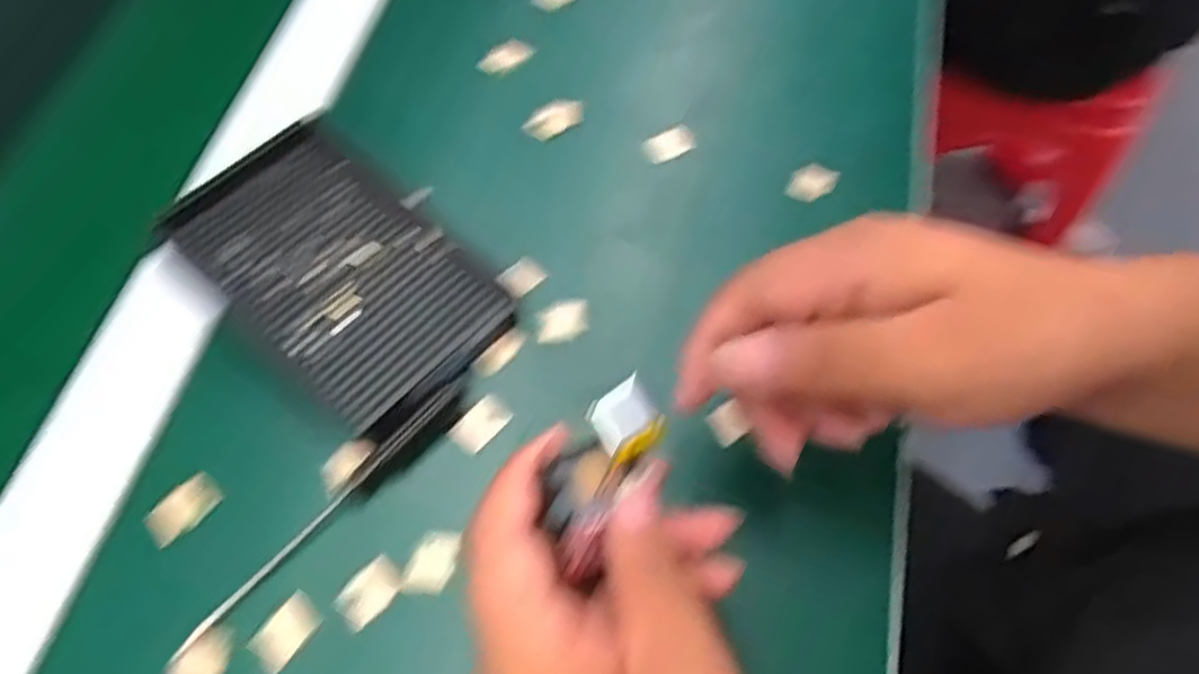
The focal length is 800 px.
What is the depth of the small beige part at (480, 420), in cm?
33.0
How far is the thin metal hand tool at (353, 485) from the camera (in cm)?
30.6
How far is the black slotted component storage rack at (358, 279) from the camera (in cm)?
34.8
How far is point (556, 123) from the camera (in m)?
0.395
